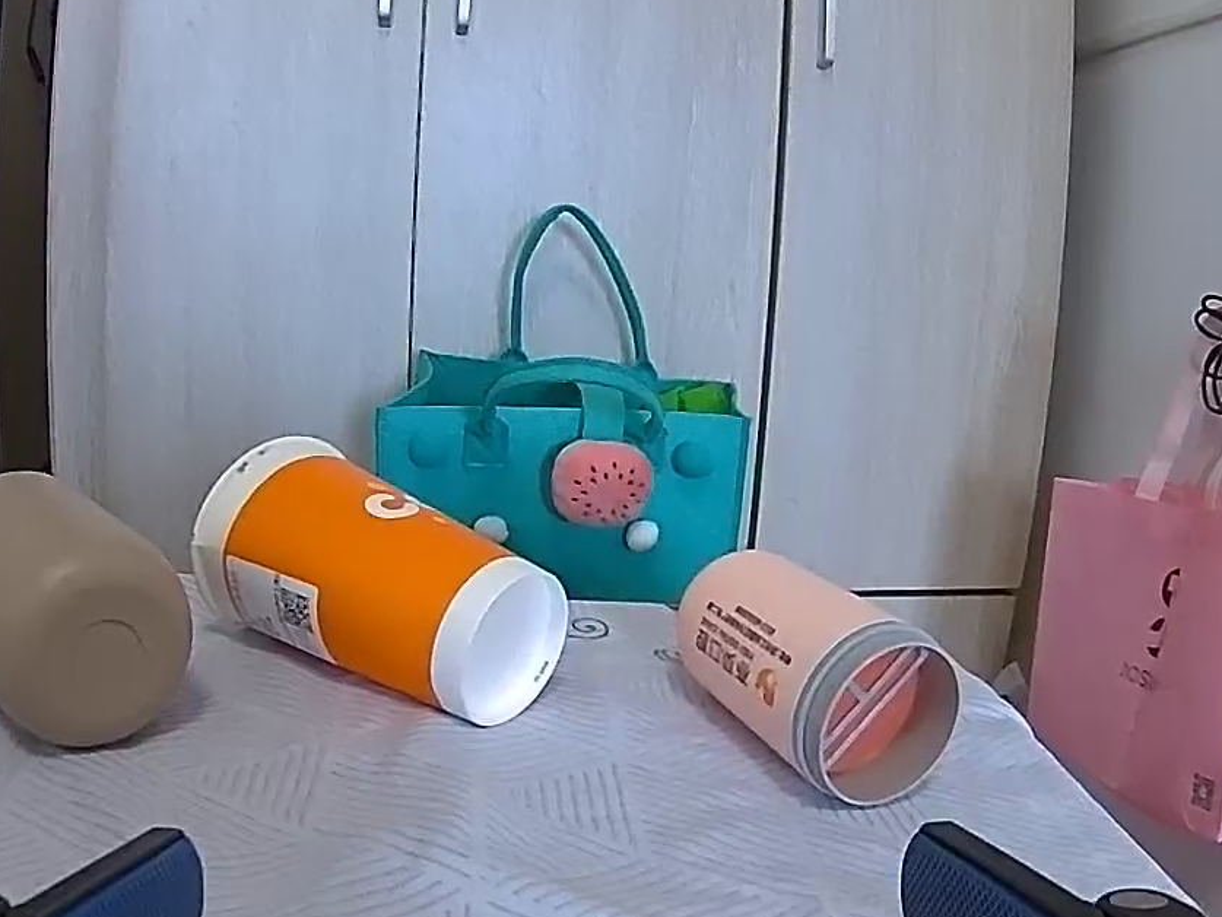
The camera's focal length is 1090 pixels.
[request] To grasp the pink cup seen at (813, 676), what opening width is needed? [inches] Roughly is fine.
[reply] 2 in.
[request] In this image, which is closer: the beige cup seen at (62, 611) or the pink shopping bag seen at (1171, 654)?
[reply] The beige cup.
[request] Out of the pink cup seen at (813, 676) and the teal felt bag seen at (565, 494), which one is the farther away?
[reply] The teal felt bag.
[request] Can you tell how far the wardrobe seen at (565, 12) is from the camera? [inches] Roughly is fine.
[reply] 36 in.
